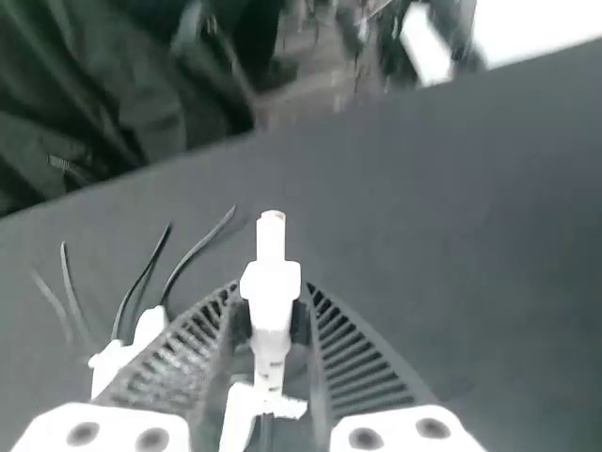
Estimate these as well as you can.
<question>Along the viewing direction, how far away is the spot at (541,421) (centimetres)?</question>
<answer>28.5</answer>
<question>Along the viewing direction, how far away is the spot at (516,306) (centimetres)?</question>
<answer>31.3</answer>
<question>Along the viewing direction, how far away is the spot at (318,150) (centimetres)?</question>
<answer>40.8</answer>
